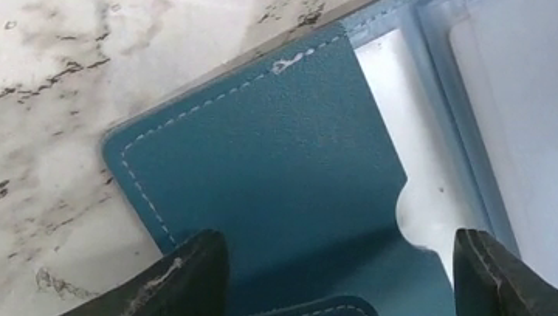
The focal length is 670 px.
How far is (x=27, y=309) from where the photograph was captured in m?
0.15

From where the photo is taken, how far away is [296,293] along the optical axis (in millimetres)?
163

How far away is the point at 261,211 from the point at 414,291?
48 millimetres

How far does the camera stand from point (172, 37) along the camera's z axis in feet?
0.47

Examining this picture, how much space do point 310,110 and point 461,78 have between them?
3.6 cm

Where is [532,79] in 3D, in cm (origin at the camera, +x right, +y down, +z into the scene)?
(6.1, -1.9, 15.6)

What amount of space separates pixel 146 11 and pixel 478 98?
76 millimetres

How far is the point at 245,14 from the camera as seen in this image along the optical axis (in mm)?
147

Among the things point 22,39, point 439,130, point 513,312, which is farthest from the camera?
point 439,130

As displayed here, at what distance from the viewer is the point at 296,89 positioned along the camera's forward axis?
151 mm

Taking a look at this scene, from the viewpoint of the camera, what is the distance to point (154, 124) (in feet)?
0.48

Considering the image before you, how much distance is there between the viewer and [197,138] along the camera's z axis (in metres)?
0.15

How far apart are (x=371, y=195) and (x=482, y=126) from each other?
32 millimetres

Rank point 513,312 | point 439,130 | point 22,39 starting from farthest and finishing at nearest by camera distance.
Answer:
point 439,130 > point 22,39 > point 513,312

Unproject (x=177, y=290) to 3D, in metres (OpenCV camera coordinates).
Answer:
(-0.016, 0.021, 0.112)

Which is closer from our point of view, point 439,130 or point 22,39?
point 22,39

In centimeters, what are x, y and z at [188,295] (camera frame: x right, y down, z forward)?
(-1.5, 2.3, 11.7)

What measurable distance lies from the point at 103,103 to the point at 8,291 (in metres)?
0.04

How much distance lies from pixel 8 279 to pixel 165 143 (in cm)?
4.3

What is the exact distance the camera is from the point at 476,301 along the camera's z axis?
11.5 centimetres

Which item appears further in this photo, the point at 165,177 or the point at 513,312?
the point at 165,177

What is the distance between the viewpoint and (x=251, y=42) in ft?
0.49

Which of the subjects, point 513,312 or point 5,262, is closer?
point 513,312
